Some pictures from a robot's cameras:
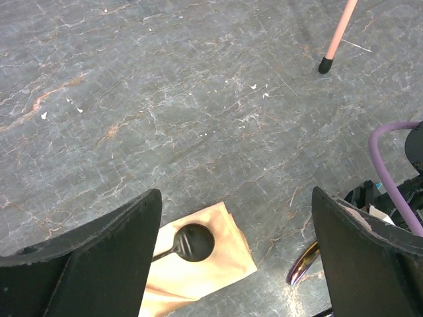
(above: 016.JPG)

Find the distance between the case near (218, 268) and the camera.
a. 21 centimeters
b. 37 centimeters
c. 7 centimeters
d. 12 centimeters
b.
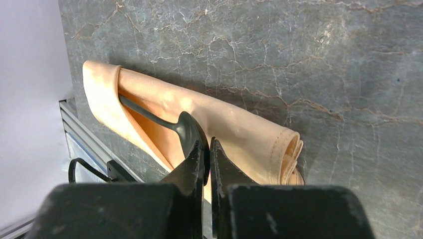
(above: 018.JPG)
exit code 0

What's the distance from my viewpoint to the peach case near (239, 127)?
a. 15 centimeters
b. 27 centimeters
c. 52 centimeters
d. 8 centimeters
a.
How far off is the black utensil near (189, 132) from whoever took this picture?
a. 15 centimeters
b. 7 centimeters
a.
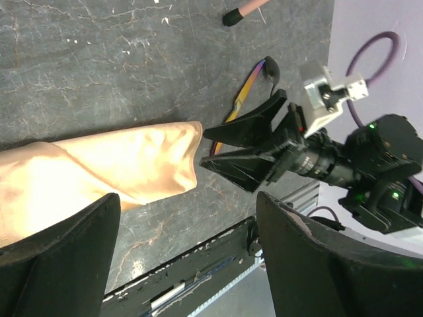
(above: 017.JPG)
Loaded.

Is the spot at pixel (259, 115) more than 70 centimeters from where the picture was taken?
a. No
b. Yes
a.
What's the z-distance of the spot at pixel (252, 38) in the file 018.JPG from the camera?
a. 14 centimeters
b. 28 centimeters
a.
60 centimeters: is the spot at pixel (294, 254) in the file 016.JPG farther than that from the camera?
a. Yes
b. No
b.
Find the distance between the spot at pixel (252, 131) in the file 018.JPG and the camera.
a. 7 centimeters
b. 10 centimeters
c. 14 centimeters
c.
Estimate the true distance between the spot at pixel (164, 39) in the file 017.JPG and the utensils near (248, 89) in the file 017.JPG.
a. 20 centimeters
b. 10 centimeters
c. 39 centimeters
a.
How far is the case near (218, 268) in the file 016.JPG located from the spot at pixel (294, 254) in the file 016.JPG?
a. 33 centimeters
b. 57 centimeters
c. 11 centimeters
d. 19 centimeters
c.
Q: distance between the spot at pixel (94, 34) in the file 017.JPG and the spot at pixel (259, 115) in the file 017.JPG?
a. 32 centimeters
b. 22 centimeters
b.
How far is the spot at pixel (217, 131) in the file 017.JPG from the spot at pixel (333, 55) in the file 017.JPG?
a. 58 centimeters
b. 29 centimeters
a.
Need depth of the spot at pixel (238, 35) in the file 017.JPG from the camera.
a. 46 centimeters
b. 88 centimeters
a.
